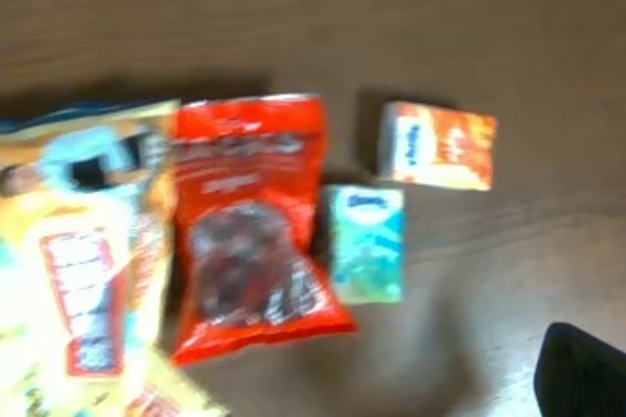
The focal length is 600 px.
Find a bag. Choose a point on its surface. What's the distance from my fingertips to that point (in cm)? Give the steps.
Where the fingertips would meet: at (240, 361), depth ≈ 9.5 cm
Bag: at (252, 141), depth ≈ 36.4 cm
Forward = object depth − fingertip depth = 36.4 − 9.5 = 26.9 cm
Right of the fingertips ≈ 0.4 cm
Down from the fingertips ≈ -3.9 cm
Distance = √(forward² + right² + down²) = √(26.9² + 0.4² + (-3.9)²) = 27.2 cm
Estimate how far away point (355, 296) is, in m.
0.38
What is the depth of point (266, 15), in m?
0.41
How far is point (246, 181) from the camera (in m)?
0.35
